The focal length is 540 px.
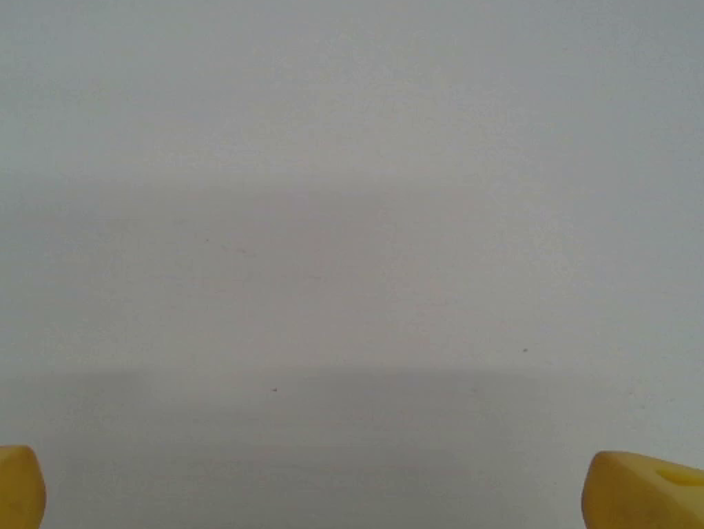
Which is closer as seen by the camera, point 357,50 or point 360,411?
point 360,411

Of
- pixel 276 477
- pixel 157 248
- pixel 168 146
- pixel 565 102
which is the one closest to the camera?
pixel 276 477

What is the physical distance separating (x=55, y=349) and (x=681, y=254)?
222mm

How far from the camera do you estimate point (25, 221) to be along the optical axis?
19.4cm

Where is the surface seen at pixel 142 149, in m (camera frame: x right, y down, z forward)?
(-0.088, -0.048, 0.222)

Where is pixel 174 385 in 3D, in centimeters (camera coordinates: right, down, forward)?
(-5.4, 3.7, 16.0)

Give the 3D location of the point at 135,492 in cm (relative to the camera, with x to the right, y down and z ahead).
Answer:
(-5.8, 6.2, 14.0)

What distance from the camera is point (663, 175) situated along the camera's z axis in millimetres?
234

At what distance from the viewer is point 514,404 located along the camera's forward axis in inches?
6.50

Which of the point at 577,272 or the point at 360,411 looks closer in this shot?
the point at 360,411

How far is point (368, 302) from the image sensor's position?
0.184 metres

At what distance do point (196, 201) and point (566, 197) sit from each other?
0.147m

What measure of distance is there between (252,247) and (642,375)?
0.444 feet

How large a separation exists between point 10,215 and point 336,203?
124 mm

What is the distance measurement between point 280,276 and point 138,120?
107mm

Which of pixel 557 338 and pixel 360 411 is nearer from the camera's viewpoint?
pixel 360 411

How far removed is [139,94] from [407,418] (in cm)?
18.9

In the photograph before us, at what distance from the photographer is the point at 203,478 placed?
0.472 feet

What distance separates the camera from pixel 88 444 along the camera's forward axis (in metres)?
0.147

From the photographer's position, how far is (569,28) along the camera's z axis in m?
0.304

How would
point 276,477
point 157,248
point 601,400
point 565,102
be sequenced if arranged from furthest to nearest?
point 565,102 → point 157,248 → point 601,400 → point 276,477

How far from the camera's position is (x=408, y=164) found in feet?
0.746

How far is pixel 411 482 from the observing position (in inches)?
5.84
